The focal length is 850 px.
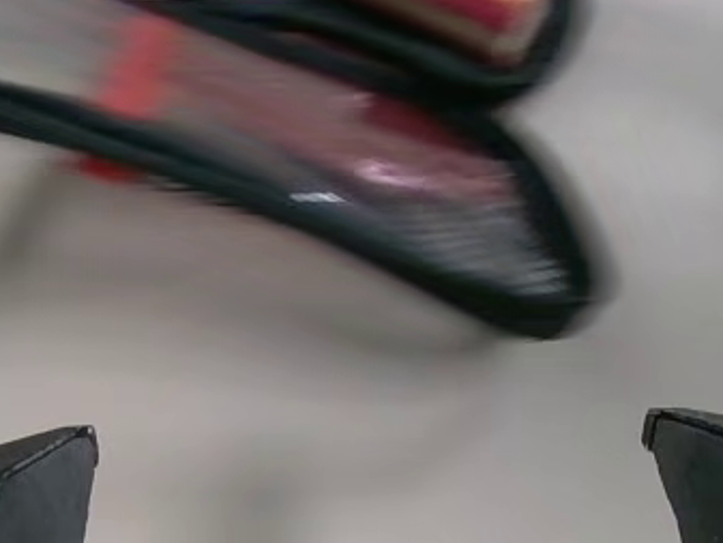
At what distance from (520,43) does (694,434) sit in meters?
0.195

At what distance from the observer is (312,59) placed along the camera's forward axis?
25.5 centimetres

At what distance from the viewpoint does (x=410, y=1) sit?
0.269 m

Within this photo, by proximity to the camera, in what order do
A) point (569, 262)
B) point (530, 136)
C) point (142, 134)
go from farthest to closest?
point (530, 136) > point (569, 262) > point (142, 134)

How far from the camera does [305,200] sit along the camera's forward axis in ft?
0.546

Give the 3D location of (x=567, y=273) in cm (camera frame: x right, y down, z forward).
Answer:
(4.5, 0.1, 19.3)

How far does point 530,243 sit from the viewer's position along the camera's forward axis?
0.672 feet

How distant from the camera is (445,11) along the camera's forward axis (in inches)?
10.48

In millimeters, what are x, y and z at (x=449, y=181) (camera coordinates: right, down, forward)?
(22, -23, 222)

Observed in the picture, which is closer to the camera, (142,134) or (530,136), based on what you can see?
(142,134)

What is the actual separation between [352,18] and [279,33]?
2.4 centimetres

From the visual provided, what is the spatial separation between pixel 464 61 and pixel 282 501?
0.517ft

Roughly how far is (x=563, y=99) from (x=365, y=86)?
0.190 feet

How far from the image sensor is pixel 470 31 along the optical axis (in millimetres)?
264

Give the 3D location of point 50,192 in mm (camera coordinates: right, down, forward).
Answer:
(-75, -19, 200)

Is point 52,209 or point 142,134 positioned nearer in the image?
point 142,134

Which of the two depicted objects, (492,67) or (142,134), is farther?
(492,67)

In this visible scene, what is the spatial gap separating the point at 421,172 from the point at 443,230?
3.0 centimetres

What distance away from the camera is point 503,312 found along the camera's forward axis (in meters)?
0.178

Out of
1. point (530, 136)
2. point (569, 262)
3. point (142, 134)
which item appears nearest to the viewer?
point (142, 134)

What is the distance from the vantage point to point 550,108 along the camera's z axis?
255 mm

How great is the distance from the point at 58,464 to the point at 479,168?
0.546 ft

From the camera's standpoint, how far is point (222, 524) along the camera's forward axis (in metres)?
0.153
